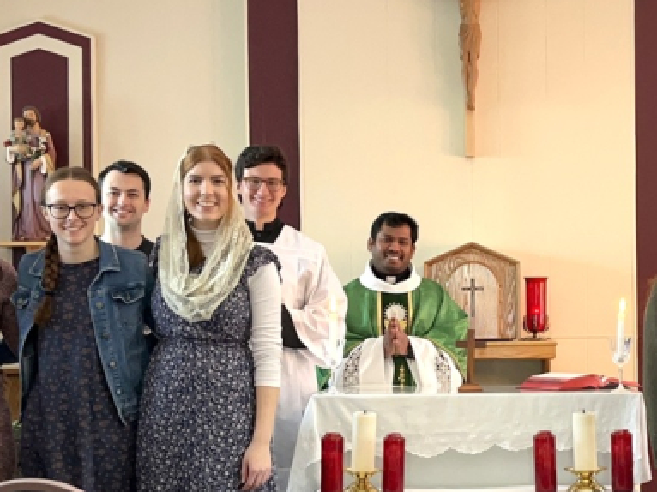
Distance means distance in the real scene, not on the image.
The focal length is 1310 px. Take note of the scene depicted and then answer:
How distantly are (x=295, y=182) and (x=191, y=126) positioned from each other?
1.89ft

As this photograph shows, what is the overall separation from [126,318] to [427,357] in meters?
0.86

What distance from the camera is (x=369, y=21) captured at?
630cm

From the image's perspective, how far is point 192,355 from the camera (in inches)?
122

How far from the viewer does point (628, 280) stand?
606 cm

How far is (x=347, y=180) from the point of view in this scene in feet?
20.5

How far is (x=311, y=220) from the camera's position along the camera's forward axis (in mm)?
6238

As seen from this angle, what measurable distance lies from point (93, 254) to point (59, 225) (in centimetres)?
11

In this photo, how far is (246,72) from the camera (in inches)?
251

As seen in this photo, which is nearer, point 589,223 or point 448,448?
point 448,448

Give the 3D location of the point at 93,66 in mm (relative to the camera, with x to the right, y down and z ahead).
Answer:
(-1083, -842, 6437)

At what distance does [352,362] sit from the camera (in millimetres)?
3541

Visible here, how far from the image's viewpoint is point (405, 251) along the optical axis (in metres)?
4.72

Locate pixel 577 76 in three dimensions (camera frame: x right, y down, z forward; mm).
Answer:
(1179, -808, 6168)

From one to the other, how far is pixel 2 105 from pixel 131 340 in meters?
3.60

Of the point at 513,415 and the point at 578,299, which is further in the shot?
the point at 578,299

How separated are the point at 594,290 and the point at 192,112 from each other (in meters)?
2.08

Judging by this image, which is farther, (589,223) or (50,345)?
(589,223)

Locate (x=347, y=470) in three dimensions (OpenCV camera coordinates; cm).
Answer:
(5, 58, 340)

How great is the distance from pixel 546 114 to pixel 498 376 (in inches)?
49.9

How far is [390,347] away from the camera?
355 cm
